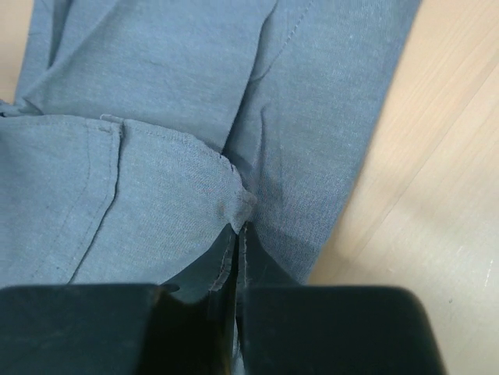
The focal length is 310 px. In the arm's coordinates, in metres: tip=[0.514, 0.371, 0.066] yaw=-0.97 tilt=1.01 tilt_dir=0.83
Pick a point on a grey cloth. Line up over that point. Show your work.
Grey cloth: at (165, 121)
Where the gripper would land: (249, 228)
Offset right in the image ≈ -0.048 m
Offset up in the image ≈ 0.061 m
Image right, in the arm's axes = (cos(yaw), sin(yaw)) = (cos(-0.97), sin(-0.97)) = (0.565, -0.825)
Image up, in the arm's axes = (-sin(yaw), cos(yaw)) = (0.825, 0.565)
Move = offset right * image right + offset up * image up = -0.048 * (0.565, -0.825) + 0.061 * (0.825, 0.565) = (0.023, 0.074) m
New position = tip + move = (0.514, 0.371) + (0.023, 0.074) = (0.537, 0.445) m
Length of the move = sqrt(0.023^2 + 0.074^2) = 0.077 m
Already lined up (within 0.02 m)? 0.077 >= 0.02, so no
